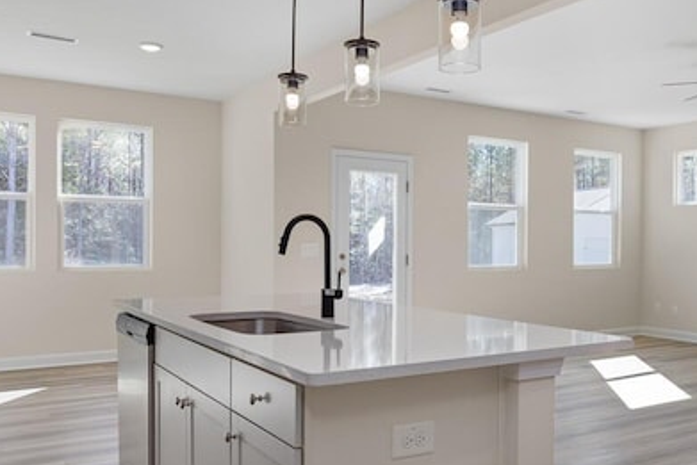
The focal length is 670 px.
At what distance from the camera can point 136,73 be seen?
6.11m

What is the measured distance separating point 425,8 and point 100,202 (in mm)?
3902

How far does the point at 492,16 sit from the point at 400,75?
2.43 m

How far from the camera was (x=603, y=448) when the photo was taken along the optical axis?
3.70m

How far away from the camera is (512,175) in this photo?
7.65 meters

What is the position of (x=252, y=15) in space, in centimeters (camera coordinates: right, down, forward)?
(-62, -141, 452)

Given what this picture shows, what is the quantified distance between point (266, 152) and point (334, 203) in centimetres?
79

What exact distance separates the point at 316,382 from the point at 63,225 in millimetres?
5671

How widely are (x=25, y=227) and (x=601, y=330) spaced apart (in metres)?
6.34

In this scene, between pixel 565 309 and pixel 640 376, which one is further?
pixel 565 309

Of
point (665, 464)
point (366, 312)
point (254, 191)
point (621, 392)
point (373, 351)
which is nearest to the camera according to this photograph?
point (373, 351)

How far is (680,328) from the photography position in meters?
7.99

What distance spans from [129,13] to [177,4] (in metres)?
0.39

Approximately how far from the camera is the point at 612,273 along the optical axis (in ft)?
27.2

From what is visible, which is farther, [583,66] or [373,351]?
[583,66]

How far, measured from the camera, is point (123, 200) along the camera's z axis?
6719 millimetres

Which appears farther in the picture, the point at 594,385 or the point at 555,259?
the point at 555,259

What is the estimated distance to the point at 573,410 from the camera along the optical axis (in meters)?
4.52

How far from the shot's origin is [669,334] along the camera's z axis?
319 inches

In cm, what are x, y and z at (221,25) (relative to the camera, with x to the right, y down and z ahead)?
(-85, -141, 475)

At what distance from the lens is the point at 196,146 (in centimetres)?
706

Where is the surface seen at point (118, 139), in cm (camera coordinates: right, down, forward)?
(-221, -89, 678)

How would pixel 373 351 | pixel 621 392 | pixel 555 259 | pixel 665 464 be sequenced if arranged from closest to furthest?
pixel 373 351 → pixel 665 464 → pixel 621 392 → pixel 555 259
